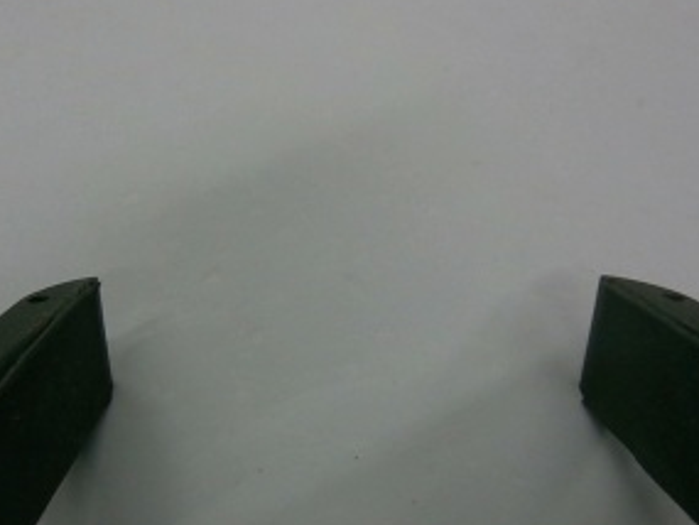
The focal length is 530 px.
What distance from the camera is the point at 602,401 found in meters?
0.095

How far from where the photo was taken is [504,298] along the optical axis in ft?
0.427

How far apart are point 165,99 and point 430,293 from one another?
87 millimetres

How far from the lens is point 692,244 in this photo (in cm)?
13.6

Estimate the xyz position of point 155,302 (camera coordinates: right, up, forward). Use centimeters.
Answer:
(-4.6, -0.9, 12.1)

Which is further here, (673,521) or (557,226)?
(557,226)

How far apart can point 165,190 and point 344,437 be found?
0.075m

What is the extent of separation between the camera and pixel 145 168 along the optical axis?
13.1 centimetres

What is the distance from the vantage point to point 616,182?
0.146 m

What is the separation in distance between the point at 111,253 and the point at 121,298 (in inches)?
0.42

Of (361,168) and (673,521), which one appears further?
(361,168)

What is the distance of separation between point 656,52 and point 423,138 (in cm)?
8.1

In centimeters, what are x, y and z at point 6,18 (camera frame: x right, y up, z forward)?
(-10.2, 7.3, 14.9)

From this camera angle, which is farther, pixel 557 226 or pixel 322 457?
pixel 557 226

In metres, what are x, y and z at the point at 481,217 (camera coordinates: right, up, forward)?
(0.032, 0.011, 0.135)

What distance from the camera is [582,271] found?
0.135 metres

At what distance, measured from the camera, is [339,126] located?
14.6cm

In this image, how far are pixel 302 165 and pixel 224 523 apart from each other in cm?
8.7

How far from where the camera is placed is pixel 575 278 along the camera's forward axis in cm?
13.4

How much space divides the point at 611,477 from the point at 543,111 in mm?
93

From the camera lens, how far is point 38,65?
0.466 ft
